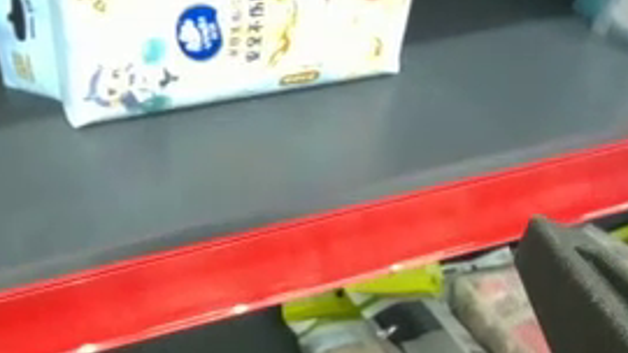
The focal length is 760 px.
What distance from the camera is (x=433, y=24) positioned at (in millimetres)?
556

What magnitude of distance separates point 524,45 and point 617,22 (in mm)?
66

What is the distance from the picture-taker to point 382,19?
0.461 metres

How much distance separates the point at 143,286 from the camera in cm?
33.9

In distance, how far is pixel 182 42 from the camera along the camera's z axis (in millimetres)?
411

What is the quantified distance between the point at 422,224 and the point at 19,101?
242 mm

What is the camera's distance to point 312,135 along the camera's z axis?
428 mm

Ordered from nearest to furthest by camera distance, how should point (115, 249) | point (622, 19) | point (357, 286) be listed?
point (115, 249)
point (622, 19)
point (357, 286)

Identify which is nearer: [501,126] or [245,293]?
[245,293]

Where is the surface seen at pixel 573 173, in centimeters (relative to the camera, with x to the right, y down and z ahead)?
(13.7, 0.1, 44.5)

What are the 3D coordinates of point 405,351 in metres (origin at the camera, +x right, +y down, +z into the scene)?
(0.087, 0.175, 0.755)

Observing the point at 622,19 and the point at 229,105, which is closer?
the point at 229,105

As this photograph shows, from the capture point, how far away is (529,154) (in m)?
0.432

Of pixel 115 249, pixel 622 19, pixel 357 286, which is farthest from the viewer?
pixel 357 286

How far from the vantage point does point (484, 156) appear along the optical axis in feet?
1.386

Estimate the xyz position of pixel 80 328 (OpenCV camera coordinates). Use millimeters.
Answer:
(-108, 70, 329)

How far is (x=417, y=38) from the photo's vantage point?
0.538m

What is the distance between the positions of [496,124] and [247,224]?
167 millimetres

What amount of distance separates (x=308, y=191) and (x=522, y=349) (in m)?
0.507

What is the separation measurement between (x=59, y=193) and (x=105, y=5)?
0.324 feet

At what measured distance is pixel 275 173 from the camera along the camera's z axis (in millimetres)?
396

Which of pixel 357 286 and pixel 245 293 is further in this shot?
pixel 357 286
